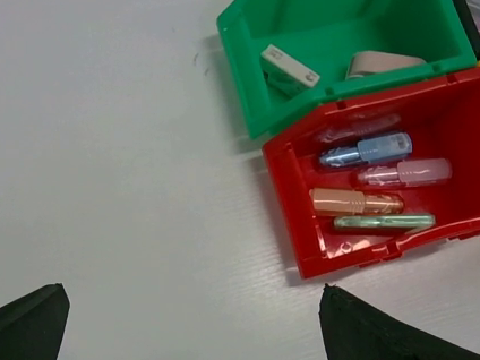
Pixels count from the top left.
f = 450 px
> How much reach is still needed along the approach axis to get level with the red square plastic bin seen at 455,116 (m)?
About 0.24 metres.
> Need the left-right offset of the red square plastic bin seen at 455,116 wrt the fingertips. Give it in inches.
Right: 9 inches.
